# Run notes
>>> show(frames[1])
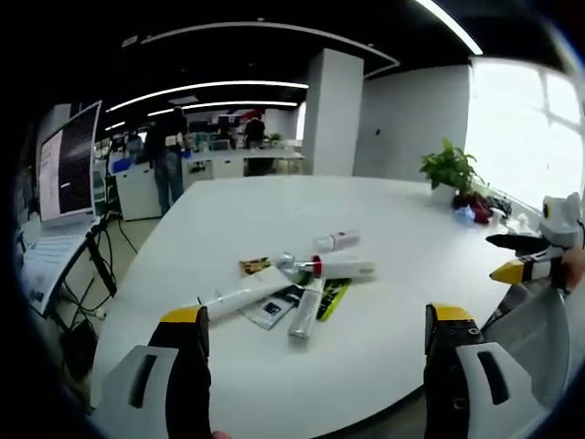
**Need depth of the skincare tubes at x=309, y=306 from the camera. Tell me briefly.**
Around 10.0 in.

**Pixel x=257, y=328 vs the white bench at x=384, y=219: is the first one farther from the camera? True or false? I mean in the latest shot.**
False.

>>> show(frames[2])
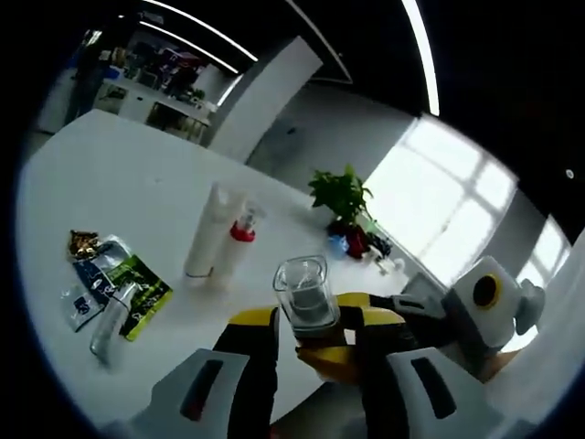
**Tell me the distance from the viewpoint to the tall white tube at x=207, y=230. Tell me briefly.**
Maybe 8.8 in.

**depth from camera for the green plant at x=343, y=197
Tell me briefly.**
37.3 in or so.

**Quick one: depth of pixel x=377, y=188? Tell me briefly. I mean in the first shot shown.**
Close to 41.7 in.

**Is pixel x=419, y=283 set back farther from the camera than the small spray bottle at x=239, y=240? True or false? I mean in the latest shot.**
True.

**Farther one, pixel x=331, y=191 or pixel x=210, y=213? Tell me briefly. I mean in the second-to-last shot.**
Probably pixel x=331, y=191.

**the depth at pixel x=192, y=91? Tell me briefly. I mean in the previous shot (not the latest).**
That's 141.4 in.

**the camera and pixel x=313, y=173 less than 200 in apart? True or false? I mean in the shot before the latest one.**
True.

